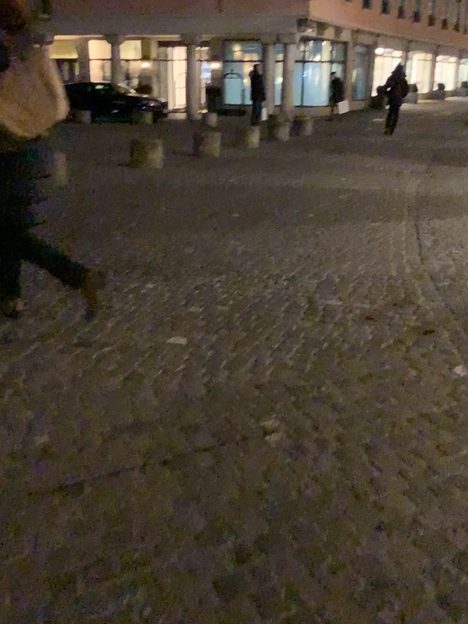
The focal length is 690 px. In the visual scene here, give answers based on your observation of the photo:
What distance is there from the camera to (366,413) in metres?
2.70

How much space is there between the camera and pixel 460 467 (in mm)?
2312

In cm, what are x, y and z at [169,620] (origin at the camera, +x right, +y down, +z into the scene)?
(-16, 75, 166)

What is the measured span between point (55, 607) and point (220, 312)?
7.65ft

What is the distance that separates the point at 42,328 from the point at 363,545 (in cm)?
226

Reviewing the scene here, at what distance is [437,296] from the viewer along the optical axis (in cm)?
422

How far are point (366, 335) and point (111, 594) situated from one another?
84.3 inches

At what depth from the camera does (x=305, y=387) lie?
2.93m

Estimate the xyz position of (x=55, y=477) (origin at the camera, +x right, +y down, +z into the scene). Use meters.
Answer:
(-0.59, 0.55, 2.27)

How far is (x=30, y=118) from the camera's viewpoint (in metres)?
3.10

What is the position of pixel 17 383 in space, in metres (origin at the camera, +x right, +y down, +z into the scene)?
(-0.94, 0.31, 2.98)

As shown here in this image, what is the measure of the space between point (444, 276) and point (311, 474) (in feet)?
9.06

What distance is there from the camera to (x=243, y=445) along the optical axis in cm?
247

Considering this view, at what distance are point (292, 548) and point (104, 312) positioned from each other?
2.26 m

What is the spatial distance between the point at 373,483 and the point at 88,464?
960 mm

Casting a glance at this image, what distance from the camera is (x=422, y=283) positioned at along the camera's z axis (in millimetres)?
4494

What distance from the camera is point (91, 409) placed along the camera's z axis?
9.01 ft

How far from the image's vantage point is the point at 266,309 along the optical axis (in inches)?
155
